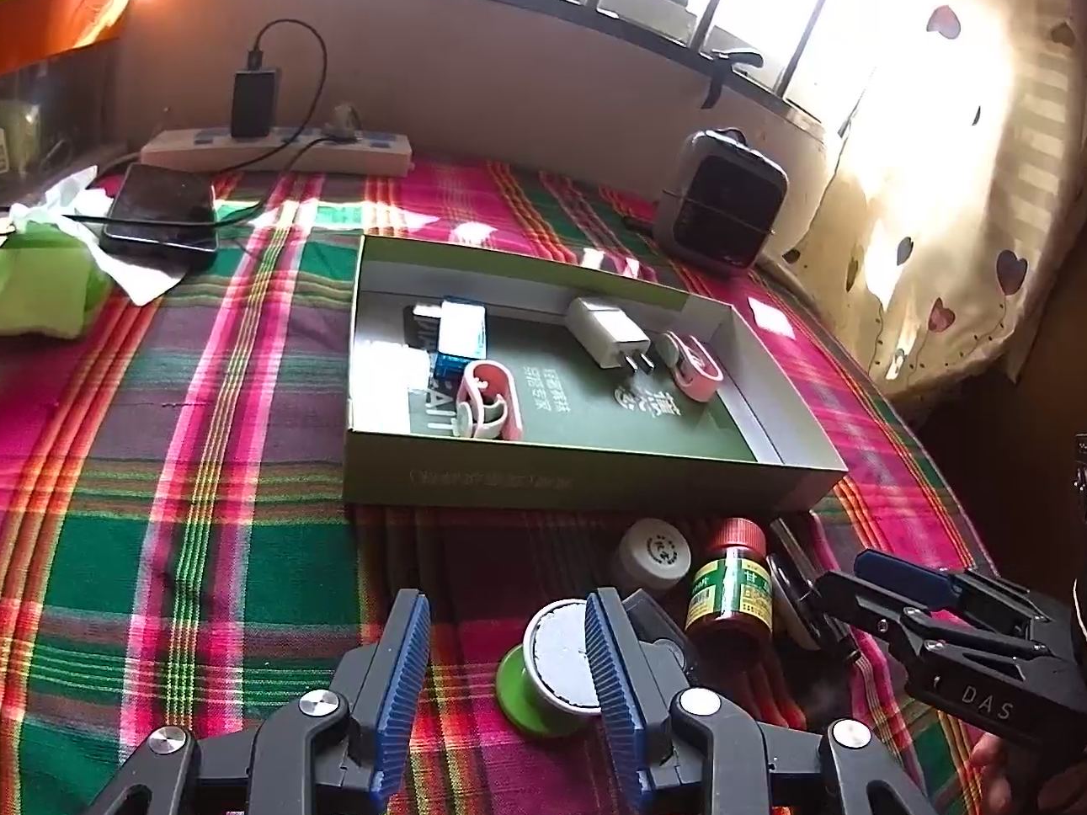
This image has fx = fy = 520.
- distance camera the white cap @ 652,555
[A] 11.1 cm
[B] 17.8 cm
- [B] 17.8 cm
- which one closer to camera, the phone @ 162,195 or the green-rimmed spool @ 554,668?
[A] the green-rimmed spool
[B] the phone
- [A] the green-rimmed spool
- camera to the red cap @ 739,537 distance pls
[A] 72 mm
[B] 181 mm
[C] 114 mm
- [B] 181 mm
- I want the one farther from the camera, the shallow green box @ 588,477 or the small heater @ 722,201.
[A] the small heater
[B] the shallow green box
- [A] the small heater
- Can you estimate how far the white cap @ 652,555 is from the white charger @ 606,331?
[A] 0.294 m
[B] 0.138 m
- [B] 0.138 m
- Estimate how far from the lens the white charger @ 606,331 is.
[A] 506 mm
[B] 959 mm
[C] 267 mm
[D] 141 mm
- [C] 267 mm
